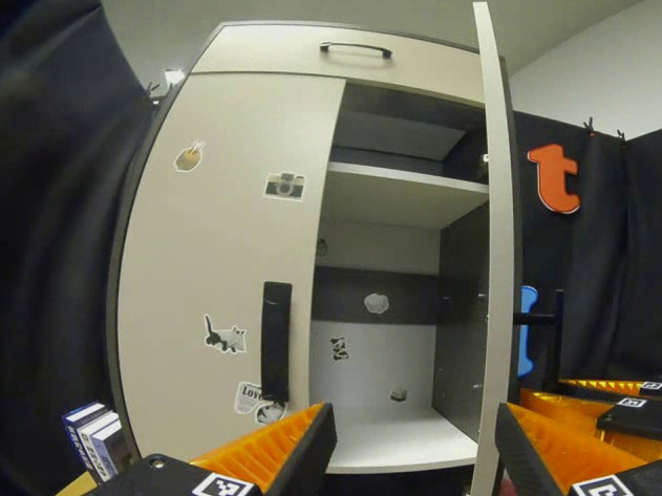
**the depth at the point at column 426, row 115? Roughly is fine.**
502 millimeters.

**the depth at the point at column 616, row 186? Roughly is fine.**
827 millimeters.

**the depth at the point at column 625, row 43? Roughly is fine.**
813 millimeters.

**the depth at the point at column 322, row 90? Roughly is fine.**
428 millimeters.

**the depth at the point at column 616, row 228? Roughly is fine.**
802 millimeters.

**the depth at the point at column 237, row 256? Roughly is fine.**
380 millimeters.

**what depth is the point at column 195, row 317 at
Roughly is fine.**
364 millimeters.

